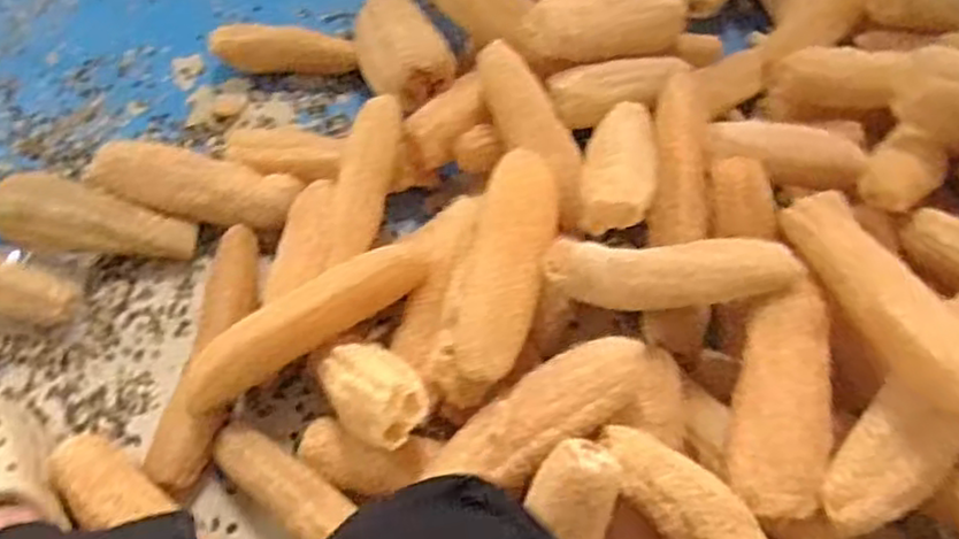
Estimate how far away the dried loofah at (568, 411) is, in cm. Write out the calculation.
Endpoints: (423, 473), (682, 390)
Actual size ≈ 23.7 cm
Apparent size = √((682 − 423)² + (473 − 390)²) = 272 px
Focal length ≈ 780 px
Depth = focal length × actual size / apparent size = 780 × 23.7 / 272 = 68.0 cm
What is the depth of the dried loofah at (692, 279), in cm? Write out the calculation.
Endpoints: (545, 273), (806, 272)
Actual size ≈ 23.6 cm
Apparent size = √((806 − 545)² + (273 − 272)²) = 261 px
Depth = focal length × actual size / apparent size = 780 × 23.6 / 261 = 70.5 cm
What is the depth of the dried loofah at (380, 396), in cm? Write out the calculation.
Endpoints: (325, 354), (415, 429)
Actual size ≈ 10.7 cm
Apparent size = √((415 − 325)² + (429 − 354)²) = 117 px
Depth = focal length × actual size / apparent size = 780 × 10.7 / 117 = 71.3 cm
